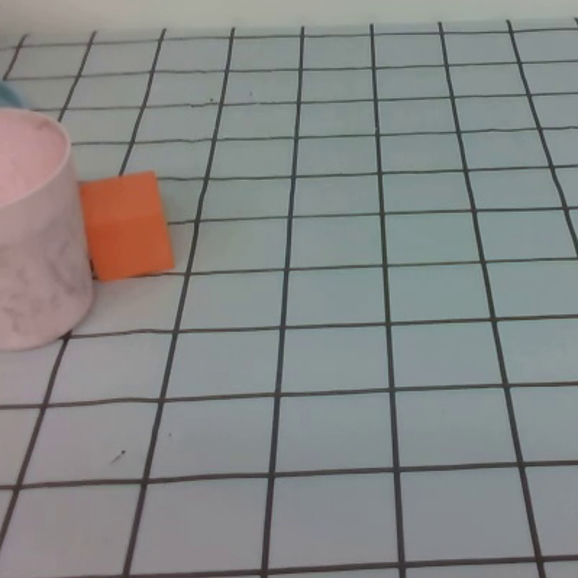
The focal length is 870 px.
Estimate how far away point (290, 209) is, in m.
0.467
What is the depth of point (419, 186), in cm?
48.2
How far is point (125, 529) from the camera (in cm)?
32.5
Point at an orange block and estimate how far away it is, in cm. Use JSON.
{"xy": [123, 209], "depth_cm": 41.1}
